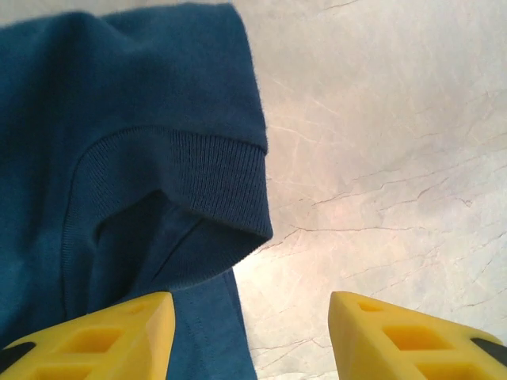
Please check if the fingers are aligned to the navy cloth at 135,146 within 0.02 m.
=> No.
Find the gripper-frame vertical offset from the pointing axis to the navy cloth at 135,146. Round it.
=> 0.04 m up.
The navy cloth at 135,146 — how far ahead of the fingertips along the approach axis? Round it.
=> Roughly 0.03 m.
